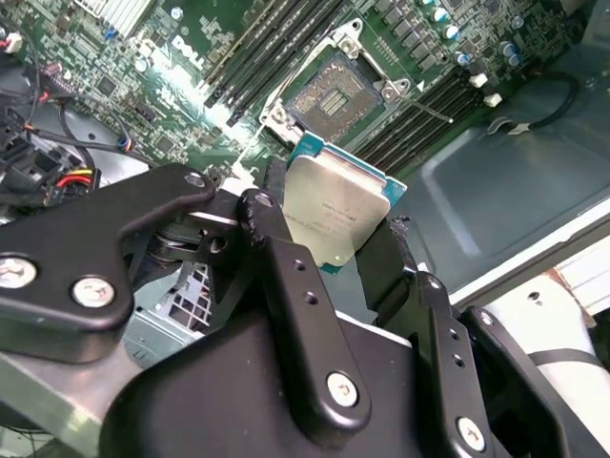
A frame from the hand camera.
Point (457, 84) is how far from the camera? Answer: That's 28.0 cm.
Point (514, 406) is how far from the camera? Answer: That's 9.3 cm.
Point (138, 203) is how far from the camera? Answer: That's 8.4 cm.
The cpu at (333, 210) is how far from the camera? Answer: That's 14.6 cm.
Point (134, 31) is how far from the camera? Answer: That's 26.3 cm.
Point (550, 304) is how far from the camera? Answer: That's 37.6 cm.
